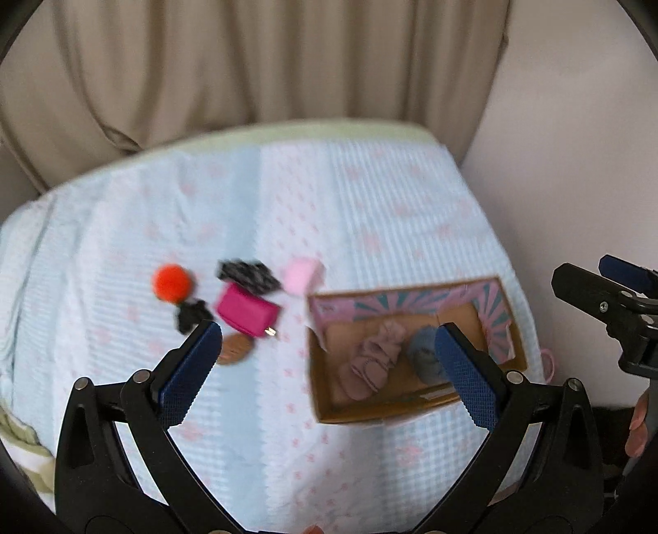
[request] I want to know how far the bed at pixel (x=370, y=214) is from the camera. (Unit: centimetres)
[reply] 42.5 cm.
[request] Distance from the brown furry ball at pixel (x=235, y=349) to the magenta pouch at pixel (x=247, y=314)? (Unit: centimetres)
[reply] 5.3 cm.
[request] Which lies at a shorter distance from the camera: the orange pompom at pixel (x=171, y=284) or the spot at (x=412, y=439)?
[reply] The spot at (x=412, y=439).
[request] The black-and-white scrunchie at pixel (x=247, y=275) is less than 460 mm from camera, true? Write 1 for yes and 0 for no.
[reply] 1
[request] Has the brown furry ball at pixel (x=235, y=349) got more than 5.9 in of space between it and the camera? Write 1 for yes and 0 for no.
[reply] 1
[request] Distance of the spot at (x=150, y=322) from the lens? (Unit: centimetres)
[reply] 32.4 cm.
